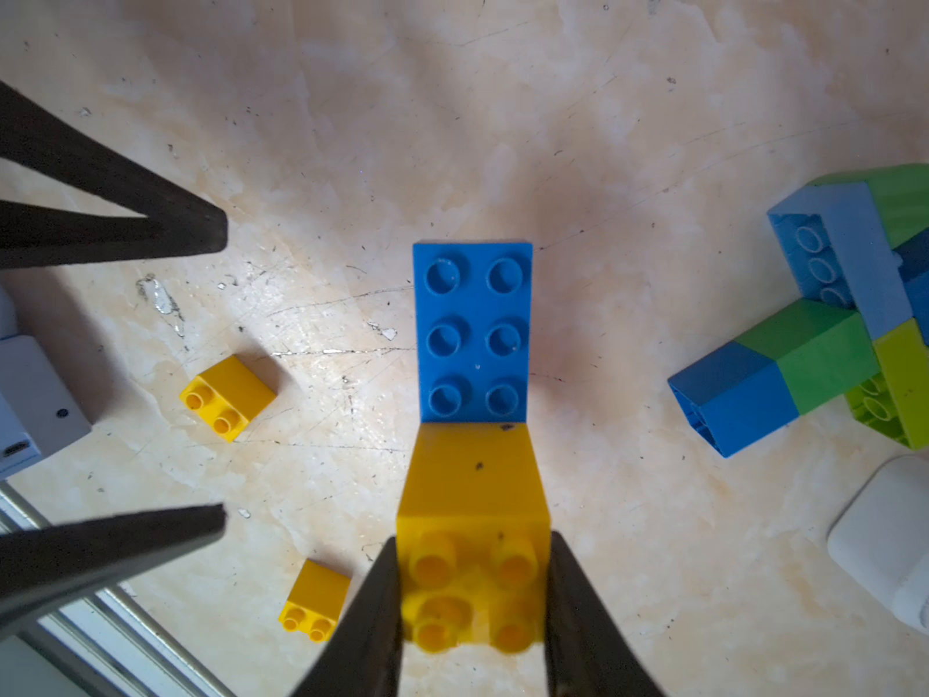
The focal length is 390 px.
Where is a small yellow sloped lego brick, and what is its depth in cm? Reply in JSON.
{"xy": [310, 613], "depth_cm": 22.2}
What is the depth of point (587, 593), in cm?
7.6
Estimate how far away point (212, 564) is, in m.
0.25
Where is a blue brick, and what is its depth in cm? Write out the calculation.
Position in the image: (473, 281)
Endpoints: (472, 422), (473, 243)
Apparent span = √((473 − 472)² + (422 − 243)²) = 179 px
Physical span ≈ 4.7 cm
Distance = focal length × physical span / apparent span = 390 × 4.7 / 179 = 10.2 cm
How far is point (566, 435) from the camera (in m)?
0.22
